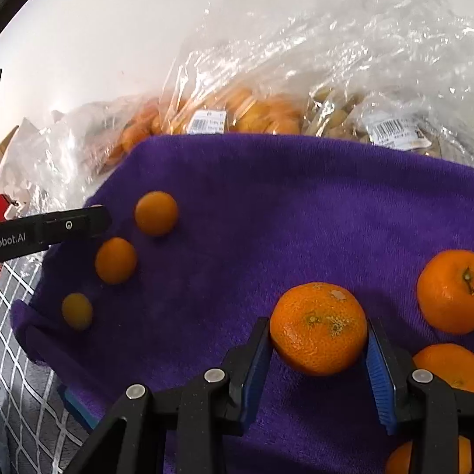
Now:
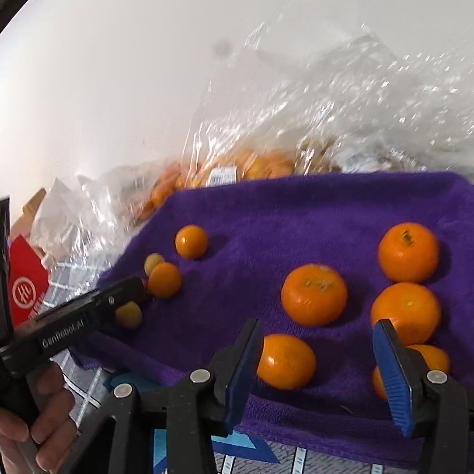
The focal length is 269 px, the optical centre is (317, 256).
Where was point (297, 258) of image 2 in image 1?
[299, 257]
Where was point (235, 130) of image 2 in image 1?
[233, 63]
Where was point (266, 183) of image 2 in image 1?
[265, 141]
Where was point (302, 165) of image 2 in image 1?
[315, 120]
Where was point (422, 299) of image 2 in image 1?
out of view
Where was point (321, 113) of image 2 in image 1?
[349, 59]
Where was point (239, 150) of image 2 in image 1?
[234, 89]
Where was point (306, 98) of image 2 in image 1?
[331, 36]
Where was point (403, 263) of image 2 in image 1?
[454, 313]
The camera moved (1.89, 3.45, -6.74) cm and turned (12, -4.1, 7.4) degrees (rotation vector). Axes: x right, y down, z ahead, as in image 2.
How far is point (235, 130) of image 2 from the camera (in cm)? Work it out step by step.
Match in image 1: (233, 63)
Lens distortion: too large to triangulate
Depth by eye ≈ 33.0 cm
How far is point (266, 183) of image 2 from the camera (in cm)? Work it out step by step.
Match in image 1: (265, 141)
Lens distortion: too large to triangulate
Depth by eye ≈ 26.6 cm
